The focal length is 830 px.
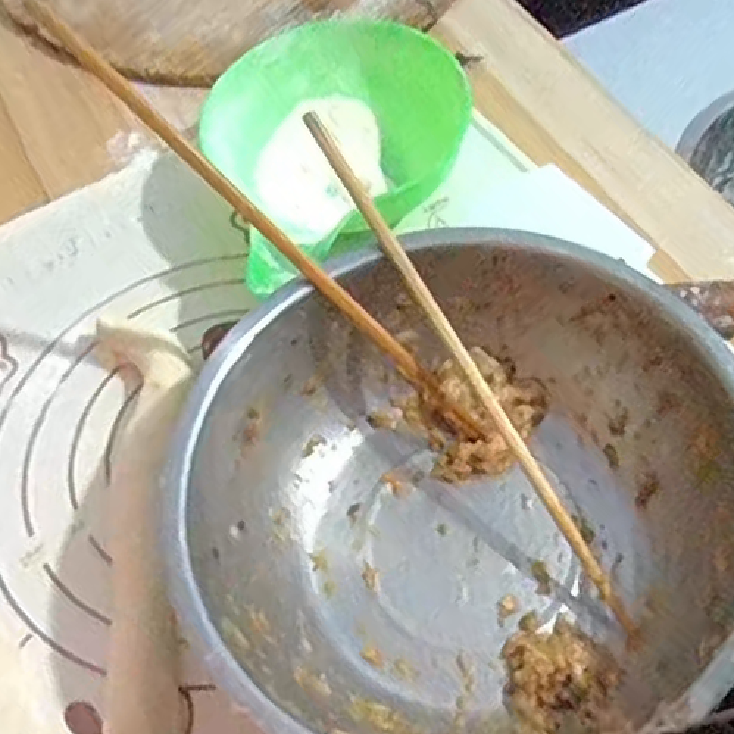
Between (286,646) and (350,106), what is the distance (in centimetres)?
32.0

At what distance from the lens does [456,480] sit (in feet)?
1.295

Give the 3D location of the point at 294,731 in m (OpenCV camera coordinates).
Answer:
(-0.022, 0.117, 0.269)

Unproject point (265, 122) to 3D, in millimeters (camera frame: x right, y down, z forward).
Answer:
(-58, -143, 498)

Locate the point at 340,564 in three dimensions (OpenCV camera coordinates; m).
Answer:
(-0.011, 0.089, 0.379)

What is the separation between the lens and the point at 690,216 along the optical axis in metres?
0.472

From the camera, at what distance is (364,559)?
38.0 centimetres

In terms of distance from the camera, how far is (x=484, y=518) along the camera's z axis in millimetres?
385

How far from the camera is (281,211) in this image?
1.606 feet

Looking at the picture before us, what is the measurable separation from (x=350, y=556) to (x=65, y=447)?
15.5 centimetres

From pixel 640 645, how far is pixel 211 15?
0.493 meters

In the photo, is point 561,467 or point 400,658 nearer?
point 400,658

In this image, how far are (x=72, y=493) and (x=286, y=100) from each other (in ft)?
0.833

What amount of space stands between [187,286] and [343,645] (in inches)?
8.78

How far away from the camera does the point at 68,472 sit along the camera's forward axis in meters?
0.420

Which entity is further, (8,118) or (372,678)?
(8,118)

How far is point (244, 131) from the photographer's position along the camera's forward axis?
1.611 ft

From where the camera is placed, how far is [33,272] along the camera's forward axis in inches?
19.38

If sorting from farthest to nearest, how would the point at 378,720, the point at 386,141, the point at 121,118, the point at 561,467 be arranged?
1. the point at 121,118
2. the point at 386,141
3. the point at 561,467
4. the point at 378,720

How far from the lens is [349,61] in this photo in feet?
1.635

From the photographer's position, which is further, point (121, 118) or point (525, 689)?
point (121, 118)

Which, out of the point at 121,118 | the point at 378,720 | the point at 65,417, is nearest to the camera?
the point at 378,720

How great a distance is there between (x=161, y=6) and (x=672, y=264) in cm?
39.8
